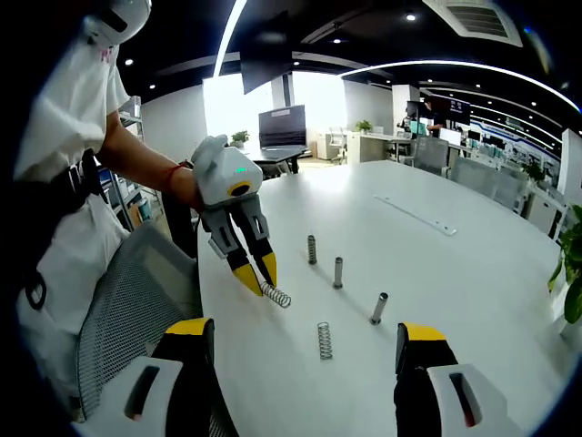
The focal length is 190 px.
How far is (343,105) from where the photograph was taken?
14.040ft

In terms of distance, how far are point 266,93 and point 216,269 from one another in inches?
179.28

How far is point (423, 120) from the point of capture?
2810 millimetres

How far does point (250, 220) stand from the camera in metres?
0.246

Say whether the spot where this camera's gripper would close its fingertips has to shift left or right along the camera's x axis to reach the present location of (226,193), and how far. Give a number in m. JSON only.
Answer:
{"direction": "left", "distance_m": 0.084}

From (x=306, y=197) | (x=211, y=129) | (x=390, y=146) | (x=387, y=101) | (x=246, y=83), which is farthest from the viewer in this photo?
(x=387, y=101)

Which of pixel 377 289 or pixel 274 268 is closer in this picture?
pixel 274 268

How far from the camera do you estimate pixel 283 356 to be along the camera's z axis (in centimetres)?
21.3

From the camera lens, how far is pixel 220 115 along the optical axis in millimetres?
3346

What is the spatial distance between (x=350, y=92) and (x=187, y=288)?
5.736 m

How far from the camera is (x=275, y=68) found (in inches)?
26.48

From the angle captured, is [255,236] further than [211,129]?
No

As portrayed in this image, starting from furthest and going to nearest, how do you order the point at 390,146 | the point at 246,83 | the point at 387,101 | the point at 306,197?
the point at 387,101 > the point at 390,146 > the point at 246,83 > the point at 306,197

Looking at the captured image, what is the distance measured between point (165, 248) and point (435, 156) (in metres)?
2.749

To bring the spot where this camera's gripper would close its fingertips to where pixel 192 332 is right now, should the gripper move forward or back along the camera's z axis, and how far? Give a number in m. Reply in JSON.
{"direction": "back", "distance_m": 0.044}

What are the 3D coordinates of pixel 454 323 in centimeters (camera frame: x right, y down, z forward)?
(24.1, 14.3, 20.5)

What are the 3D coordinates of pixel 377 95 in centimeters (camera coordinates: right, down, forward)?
(234.3, -415.5, 441.9)

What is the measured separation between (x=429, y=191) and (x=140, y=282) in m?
0.927

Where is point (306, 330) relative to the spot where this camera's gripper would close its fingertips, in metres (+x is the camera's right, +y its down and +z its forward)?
(0.005, 0.076, 0.120)

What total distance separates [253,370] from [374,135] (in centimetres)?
429.7

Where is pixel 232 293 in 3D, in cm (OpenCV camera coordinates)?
(-11.9, 10.7, 31.1)

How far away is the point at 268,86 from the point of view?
11.339ft

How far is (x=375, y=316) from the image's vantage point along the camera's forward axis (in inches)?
9.28

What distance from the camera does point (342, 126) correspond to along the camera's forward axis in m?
4.557

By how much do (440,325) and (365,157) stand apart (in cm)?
395.9

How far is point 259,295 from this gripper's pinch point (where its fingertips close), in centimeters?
12.5

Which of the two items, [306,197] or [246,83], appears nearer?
[306,197]
